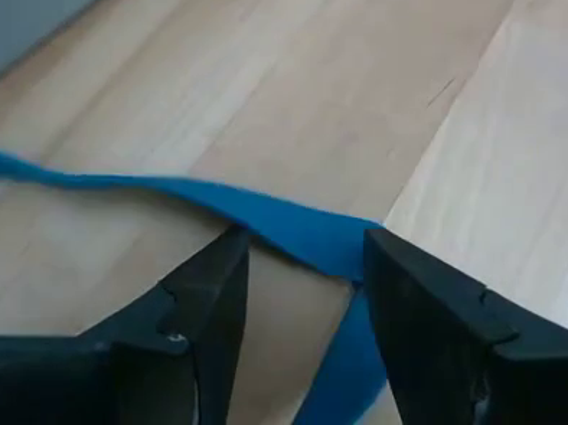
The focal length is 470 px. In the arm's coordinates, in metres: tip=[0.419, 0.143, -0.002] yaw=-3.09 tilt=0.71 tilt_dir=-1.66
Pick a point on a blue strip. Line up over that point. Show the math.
Blue strip: pixel (316, 235)
Where the gripper would land: (295, 252)
Gap right in the picture ≈ 0.005 m
Gap up in the picture ≈ 0.004 m
Picture right, in the arm's axes = (cos(yaw), sin(yaw)) = (cos(-3.09), sin(-3.09)) = (-0.999, -0.052)
Picture up, in the arm's axes = (-sin(yaw), cos(yaw)) = (0.052, -0.999)
Move = gap right × picture right + gap up × picture up = 0.005 × (-0.999, -0.052) + 0.004 × (0.052, -0.999) = (-0.005, -0.004) m
Target = tip + move = (0.419, 0.143) + (-0.005, -0.004) = (0.414, 0.139) m
Length of the move = √((-0.005)² + (-0.004)²) = 0.006 m
Lined up already (within 0.02 m)? 0.006 < 0.02, so yes
